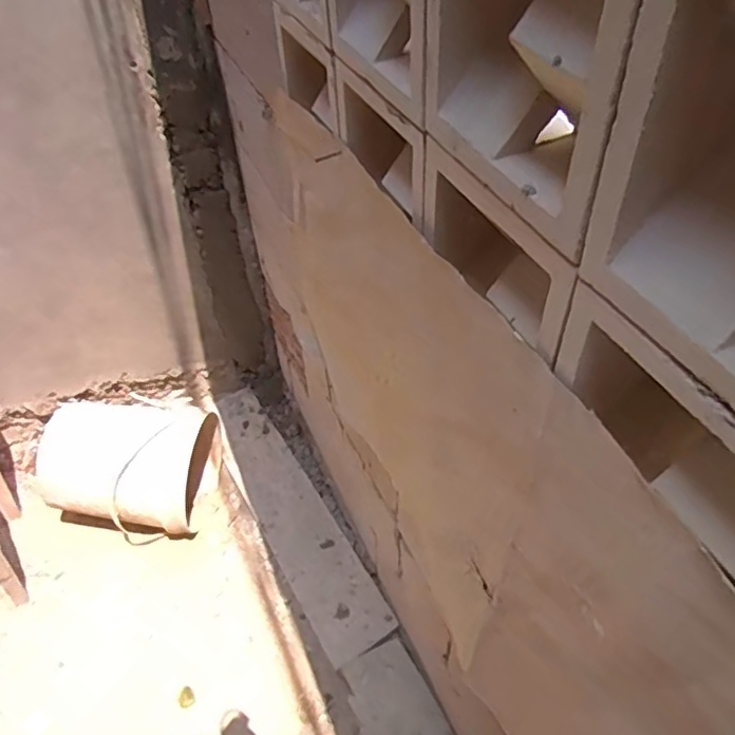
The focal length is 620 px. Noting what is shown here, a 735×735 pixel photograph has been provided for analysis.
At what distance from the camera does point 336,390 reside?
1.173 meters

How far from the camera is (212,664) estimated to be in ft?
4.415

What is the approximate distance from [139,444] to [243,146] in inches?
27.84

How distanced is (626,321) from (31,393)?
164.9 centimetres

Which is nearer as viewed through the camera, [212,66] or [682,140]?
[682,140]

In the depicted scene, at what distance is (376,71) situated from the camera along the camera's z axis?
0.553 metres

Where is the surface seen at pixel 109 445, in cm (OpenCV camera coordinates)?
(-63.1, 19.0, 151.6)

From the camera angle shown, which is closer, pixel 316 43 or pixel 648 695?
pixel 648 695

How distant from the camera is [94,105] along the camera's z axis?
3.921ft

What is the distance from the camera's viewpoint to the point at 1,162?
1.197m

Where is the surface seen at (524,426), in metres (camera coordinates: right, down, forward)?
(0.130, 0.048, 0.513)

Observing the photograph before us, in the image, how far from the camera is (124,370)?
5.701ft

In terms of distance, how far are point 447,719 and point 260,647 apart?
42.5 cm

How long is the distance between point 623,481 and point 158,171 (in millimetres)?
1218

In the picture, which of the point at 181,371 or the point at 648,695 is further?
the point at 181,371

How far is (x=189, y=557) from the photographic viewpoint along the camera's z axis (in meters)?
1.537

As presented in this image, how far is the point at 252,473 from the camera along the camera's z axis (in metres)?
1.661

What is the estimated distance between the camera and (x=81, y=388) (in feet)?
5.525

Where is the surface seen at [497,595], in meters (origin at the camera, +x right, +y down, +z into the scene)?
(0.137, 0.239, 0.652)

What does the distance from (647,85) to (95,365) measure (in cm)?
165.0

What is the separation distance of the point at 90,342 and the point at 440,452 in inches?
47.59

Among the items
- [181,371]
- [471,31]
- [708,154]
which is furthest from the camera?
[181,371]

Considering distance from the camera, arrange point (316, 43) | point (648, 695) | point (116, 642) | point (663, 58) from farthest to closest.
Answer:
point (116, 642), point (316, 43), point (648, 695), point (663, 58)
